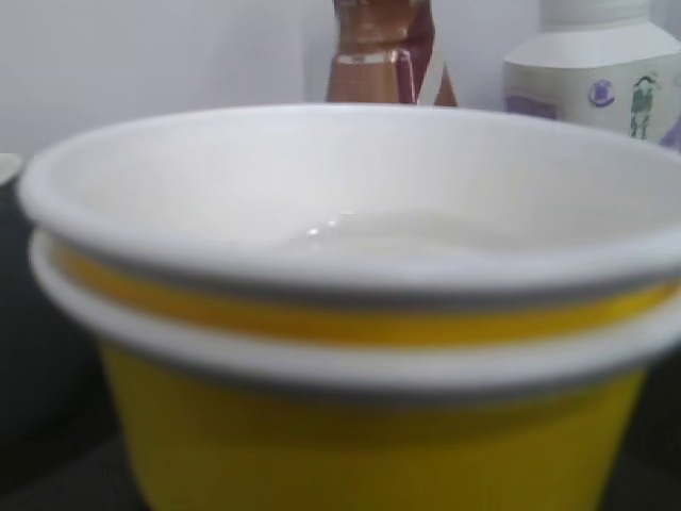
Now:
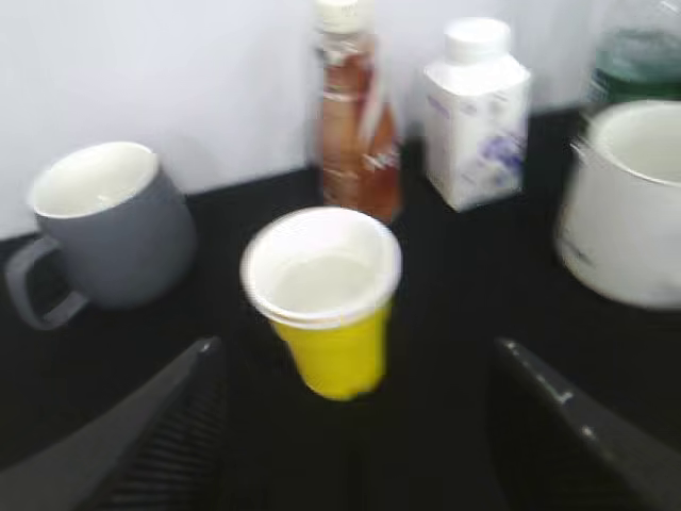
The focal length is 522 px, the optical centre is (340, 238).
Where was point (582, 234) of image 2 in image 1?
out of view
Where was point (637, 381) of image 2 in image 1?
out of view
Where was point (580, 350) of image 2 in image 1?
out of view
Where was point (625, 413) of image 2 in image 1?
out of view
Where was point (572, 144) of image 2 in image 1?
out of view
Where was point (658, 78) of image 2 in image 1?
out of view
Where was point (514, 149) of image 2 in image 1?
out of view
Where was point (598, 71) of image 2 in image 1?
out of view
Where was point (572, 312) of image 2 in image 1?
out of view
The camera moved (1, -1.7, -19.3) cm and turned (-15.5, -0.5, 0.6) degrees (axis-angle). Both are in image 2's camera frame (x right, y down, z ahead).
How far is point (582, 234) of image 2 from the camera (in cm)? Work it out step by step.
In image 1: out of view, so can't triangulate
Depth by eye: about 30.4 cm
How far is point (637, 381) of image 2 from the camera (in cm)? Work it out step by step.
In image 1: out of view, so can't triangulate
Depth by eye: about 26.6 cm
